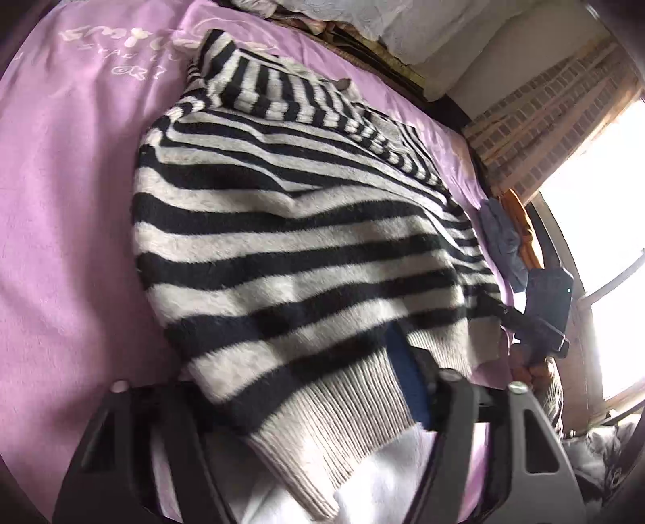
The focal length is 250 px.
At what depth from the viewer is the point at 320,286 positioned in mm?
129

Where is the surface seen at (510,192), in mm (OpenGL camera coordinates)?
(466, 182, -455)

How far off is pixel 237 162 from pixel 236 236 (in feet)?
0.164

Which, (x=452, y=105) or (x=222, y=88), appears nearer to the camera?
(x=222, y=88)

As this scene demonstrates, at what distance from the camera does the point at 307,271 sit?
0.131 meters

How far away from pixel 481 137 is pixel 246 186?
935 millimetres

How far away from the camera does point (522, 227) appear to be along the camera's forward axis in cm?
39.1

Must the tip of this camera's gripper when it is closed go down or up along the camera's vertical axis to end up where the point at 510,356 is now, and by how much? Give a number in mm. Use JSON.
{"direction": "down", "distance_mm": 91}

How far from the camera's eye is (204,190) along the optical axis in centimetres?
11.9

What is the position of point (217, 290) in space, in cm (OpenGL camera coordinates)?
(-4.5, -1.0, -10.4)

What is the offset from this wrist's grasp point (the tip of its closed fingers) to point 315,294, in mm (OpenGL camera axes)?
(-2, 21, 6)

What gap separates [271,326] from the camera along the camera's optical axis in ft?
0.360

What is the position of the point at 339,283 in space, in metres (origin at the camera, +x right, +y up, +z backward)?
(0.011, -0.009, -0.135)

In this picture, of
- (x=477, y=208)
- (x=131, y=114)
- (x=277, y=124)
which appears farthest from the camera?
(x=477, y=208)

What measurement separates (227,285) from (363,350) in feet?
0.238

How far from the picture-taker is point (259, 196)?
13.4 cm

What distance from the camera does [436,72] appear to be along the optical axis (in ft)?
2.168

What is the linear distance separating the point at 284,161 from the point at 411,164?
8.61 inches

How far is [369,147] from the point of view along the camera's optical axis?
26.4 cm

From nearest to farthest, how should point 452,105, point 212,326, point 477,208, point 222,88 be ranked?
point 212,326 < point 222,88 < point 477,208 < point 452,105

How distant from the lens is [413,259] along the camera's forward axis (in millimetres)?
167

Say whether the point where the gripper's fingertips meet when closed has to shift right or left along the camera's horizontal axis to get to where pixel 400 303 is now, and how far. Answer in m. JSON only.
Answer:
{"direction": "right", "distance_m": 0.054}

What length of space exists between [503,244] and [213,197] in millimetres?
522

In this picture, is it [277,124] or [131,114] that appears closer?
[131,114]

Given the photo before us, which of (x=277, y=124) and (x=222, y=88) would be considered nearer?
(x=222, y=88)

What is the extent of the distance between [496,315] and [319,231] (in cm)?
24.1

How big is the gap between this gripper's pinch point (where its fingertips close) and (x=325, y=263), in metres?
0.038
